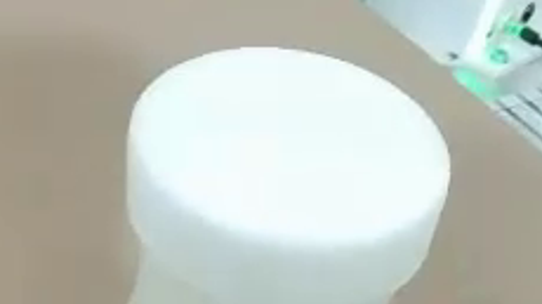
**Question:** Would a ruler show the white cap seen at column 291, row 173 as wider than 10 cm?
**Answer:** Nope.

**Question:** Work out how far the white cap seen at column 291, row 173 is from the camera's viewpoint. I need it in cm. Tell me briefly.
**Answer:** 12 cm from the camera.

